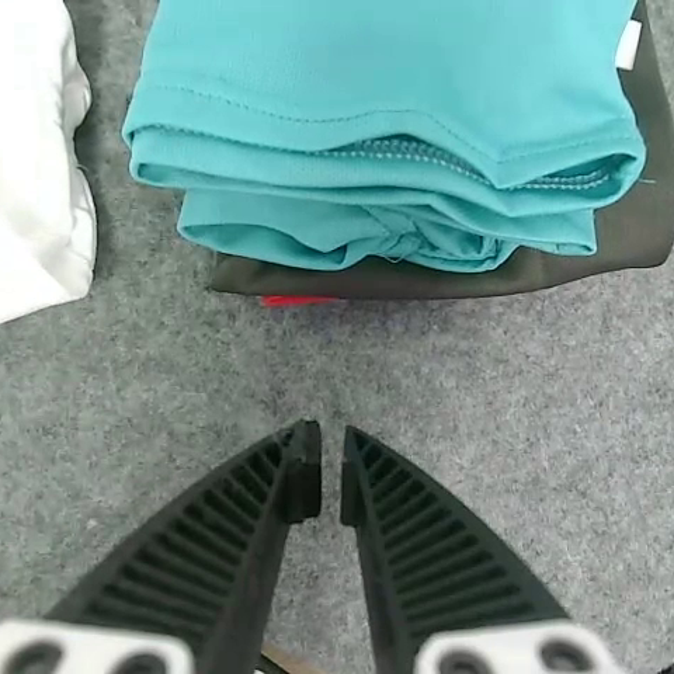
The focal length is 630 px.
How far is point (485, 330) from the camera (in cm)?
24.6
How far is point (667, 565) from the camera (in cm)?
25.2
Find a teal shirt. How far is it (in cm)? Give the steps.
Location: (379, 83)
Endpoints: (125, 136), (639, 136)
Size in pixels = 639 − 125 = 514 px
Physical size ≈ 14.3 cm
Depth = focal length × physical size ÷ size in pixels = 630 × 14.3 ÷ 514 = 17.5 cm
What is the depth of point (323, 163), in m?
0.175
